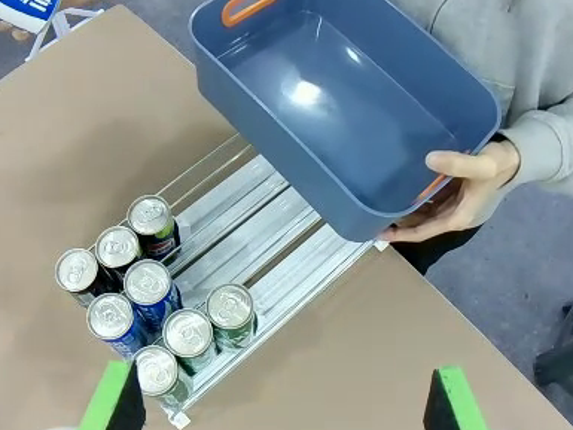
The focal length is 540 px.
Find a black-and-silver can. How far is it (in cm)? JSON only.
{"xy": [189, 334], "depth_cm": 54.4}
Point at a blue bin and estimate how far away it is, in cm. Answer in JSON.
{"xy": [341, 91], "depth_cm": 58.4}
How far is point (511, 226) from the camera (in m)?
1.769
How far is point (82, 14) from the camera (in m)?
2.011
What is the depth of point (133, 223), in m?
0.612
